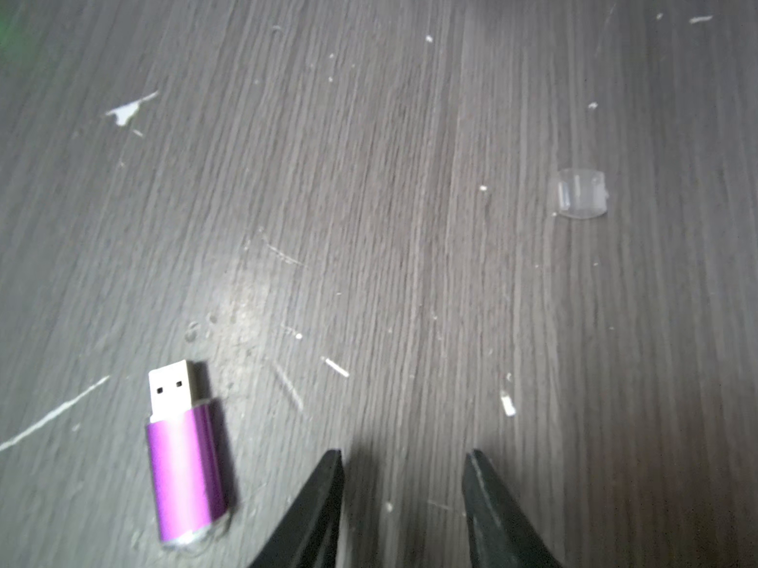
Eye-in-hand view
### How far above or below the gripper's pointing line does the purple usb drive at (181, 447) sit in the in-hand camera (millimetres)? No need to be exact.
Up by 3mm.

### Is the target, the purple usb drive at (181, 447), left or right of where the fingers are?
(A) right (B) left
B

